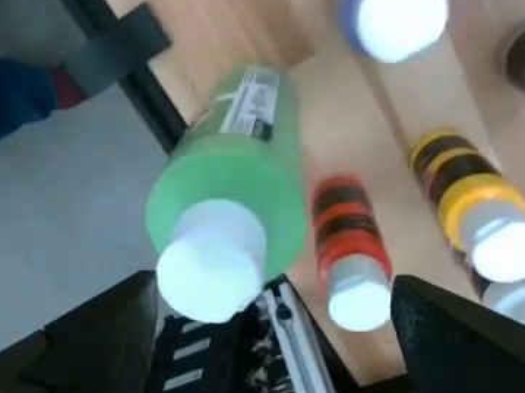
According to the wrist camera, the large green bottle at (221, 195) sits relative to the claw's center line at 13 mm up.
Counting only the direction the gripper points, the large green bottle at (221, 195) is ahead of the jaw tips by 32 mm.
Relative to the end effector, the large green bottle at (221, 195) falls on the left.
